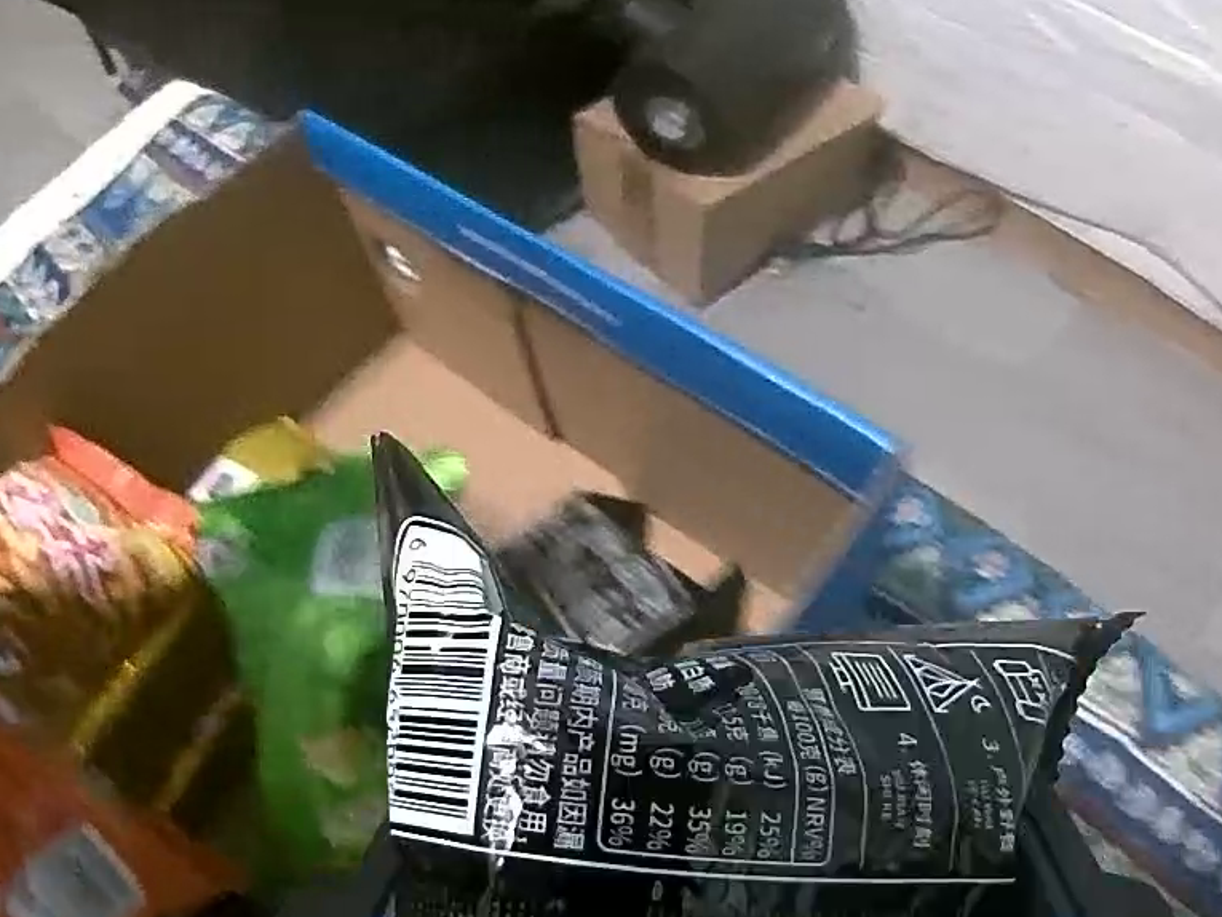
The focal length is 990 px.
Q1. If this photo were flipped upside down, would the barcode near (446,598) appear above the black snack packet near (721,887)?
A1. No

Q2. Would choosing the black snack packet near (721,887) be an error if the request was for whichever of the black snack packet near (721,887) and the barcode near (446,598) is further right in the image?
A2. No

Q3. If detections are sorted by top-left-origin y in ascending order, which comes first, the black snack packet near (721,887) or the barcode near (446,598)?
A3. The barcode

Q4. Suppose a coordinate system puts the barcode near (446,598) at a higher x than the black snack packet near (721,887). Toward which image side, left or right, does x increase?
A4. Left

